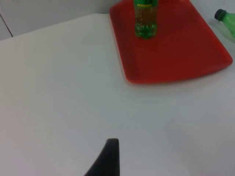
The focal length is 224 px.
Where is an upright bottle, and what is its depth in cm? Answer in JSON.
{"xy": [145, 18], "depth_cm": 58.4}
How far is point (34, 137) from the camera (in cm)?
46.3
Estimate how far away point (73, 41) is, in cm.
65.8
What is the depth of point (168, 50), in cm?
59.0
